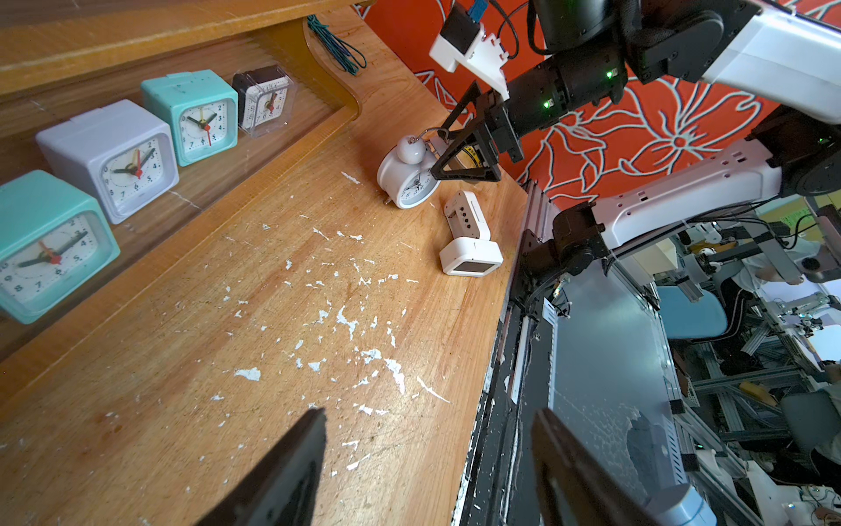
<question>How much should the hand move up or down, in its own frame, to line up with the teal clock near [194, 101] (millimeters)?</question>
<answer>Move the gripper 84 millimeters up.</answer>
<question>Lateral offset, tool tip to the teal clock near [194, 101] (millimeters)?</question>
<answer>186 millimeters left, roughly.</answer>
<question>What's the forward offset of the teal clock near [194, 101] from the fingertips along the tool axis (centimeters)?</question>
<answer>20 centimeters from the fingertips.</answer>
